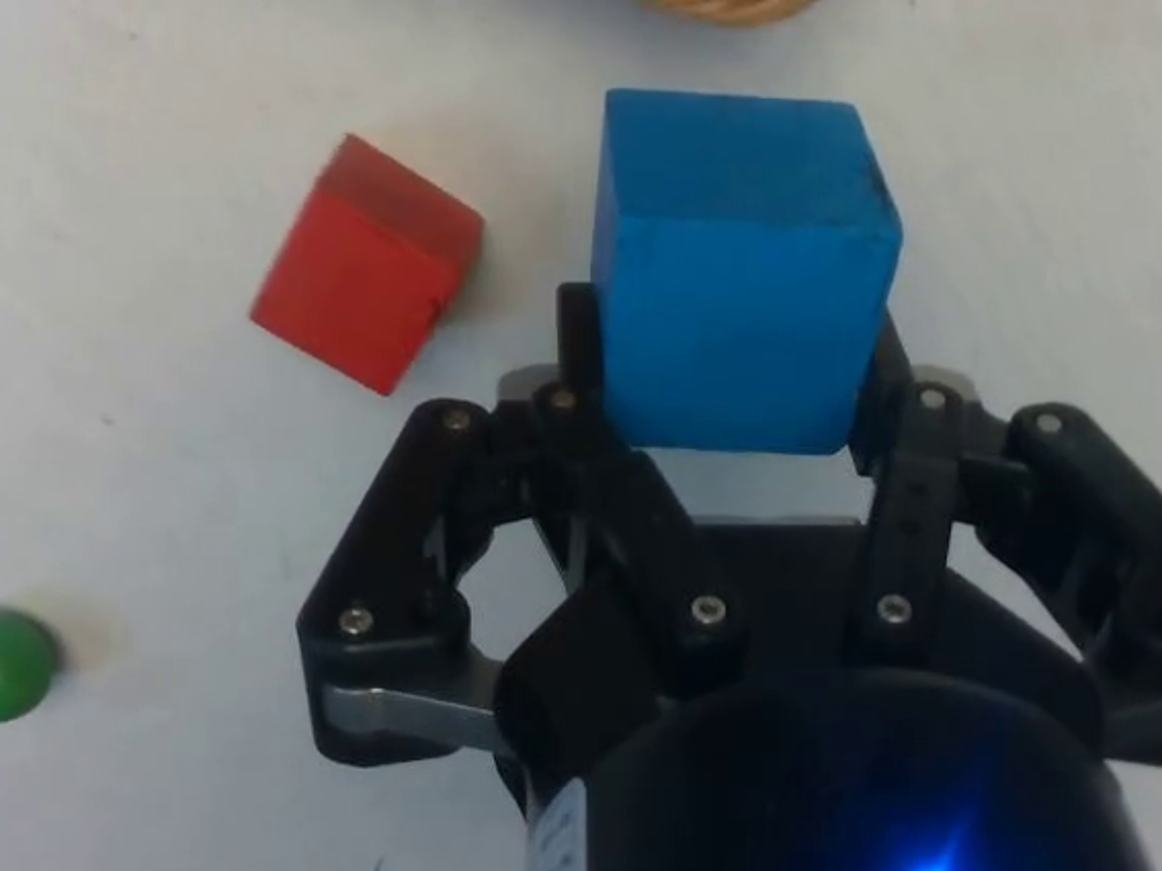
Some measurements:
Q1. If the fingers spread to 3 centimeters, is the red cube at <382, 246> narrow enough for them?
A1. no

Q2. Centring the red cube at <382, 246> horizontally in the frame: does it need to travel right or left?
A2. right

